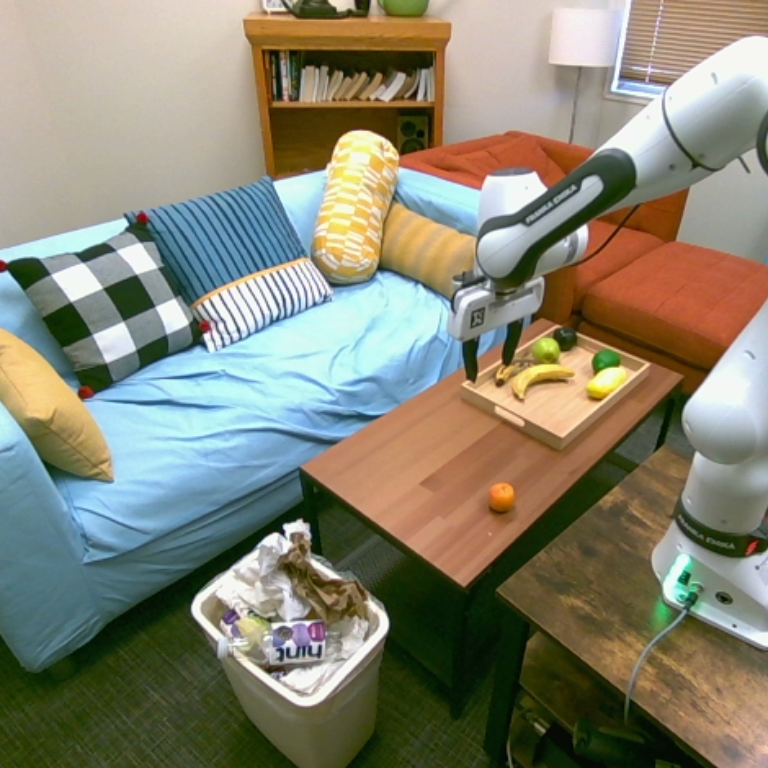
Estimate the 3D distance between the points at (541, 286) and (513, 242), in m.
0.267
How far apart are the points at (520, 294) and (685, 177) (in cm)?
37.9
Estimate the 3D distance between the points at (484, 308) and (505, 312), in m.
0.055
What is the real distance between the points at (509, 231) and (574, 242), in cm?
12.1
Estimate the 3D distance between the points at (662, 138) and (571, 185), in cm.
11.3
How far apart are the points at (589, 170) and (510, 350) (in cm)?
43.4
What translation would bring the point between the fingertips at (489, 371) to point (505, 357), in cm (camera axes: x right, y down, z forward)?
3.1, -2.7, 1.5
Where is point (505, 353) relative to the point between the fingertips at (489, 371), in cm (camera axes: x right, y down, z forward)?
3.1, -3.3, 1.2
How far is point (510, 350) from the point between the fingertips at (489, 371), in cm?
5.4
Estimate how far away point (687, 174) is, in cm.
75.1
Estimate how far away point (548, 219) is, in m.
0.821
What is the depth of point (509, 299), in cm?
108.1
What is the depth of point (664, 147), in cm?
73.3
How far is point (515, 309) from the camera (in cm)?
110.0
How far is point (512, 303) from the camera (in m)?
1.087
